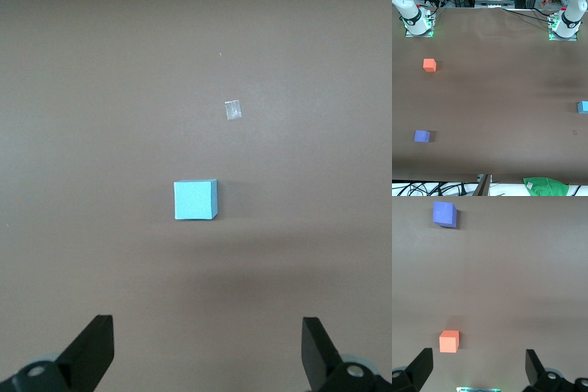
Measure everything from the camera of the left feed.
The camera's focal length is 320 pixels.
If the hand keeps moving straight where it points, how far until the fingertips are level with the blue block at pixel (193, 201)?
33.5 centimeters
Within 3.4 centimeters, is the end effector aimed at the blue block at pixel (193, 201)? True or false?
False
